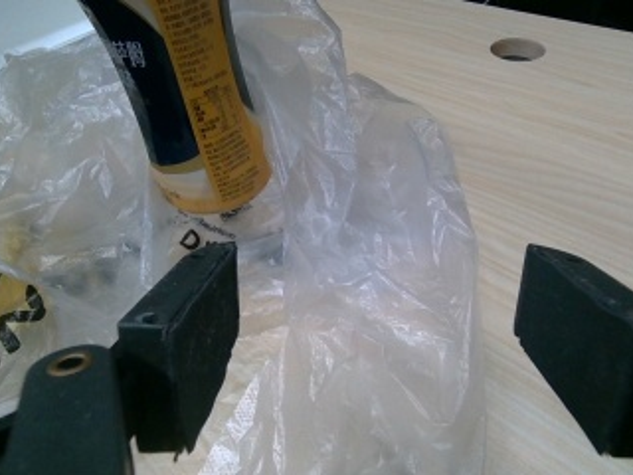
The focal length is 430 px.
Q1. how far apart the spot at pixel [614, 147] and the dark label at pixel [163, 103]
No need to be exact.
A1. Just about 29 centimeters.

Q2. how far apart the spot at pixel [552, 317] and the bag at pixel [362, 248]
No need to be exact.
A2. Just about 15 centimeters.

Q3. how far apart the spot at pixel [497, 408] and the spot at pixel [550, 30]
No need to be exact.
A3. Just about 39 centimeters.

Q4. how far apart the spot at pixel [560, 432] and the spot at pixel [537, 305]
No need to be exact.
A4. Just about 12 centimeters.

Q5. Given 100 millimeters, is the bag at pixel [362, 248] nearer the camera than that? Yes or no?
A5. No.

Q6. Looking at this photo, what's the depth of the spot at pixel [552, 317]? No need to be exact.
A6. Maybe 9 centimeters.

